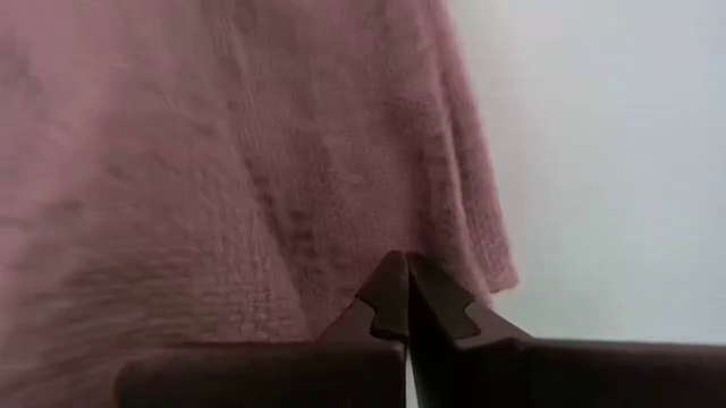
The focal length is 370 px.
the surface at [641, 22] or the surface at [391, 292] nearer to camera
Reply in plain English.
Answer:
The nearer one is the surface at [391, 292].
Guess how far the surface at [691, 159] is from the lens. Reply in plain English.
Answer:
I'd say 13.4 cm.
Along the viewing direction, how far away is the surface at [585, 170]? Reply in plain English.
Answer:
13.4 cm from the camera.
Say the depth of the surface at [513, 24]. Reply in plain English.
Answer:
13.6 cm or so.
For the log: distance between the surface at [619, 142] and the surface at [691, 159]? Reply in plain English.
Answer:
That's roughly 2.7 cm.
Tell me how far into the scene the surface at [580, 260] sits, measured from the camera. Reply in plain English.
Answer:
I'd say 13.2 cm.
